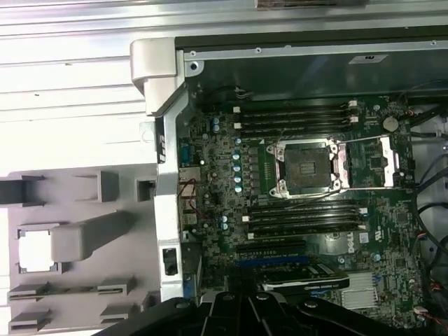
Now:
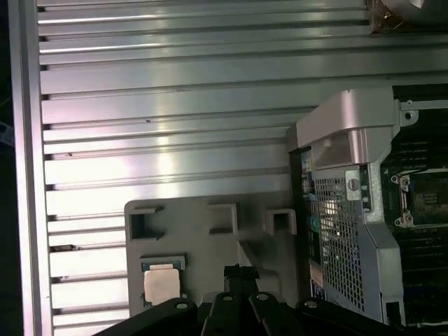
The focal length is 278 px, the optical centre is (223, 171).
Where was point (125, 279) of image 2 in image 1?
[8, 247]
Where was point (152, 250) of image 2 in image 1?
[33, 218]
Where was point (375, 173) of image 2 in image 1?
[169, 127]
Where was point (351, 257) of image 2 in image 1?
hidden
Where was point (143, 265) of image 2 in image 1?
[20, 232]
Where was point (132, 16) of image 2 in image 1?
out of view
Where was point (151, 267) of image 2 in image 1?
[27, 233]
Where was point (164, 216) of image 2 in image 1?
[46, 186]
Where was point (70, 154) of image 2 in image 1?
out of view
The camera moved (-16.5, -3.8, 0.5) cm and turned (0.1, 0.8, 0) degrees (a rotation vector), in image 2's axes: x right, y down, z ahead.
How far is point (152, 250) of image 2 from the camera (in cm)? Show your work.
Match in image 1: (33, 218)
Lens distortion: small
With the camera's turn undone = (33, 218) rotated by (-0.1, -0.8, 0) degrees = (27, 219)
Parallax in x = 27 − 152 = -125 px
Pixels from centre = 27 − 223 = -196 px
Depth = (focal length × move right − pixels from centre × move ahead) / parallax = (278 × (-16.5) − (-196) × 0.5) / (-125) = (-4587 − (-98)) / (-125) = -4489 / (-125) = 35.9 cm
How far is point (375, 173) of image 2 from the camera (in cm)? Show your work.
Match in image 1: (169, 127)
Lens distortion: small
With the camera's turn undone = (169, 127) rotated by (-0.1, -0.8, 0) degrees = (165, 127)
Parallax in x = 165 − 375 = -210 px
Pixels from centre = 165 − 223 = -58 px
Depth = (focal length × move right − pixels from centre × move ahead) / parallax = (278 × (-16.5) − (-58) × 0.5) / (-210) = (-4587 − (-29)) / (-210) = -4558 / (-210) = 21.7 cm
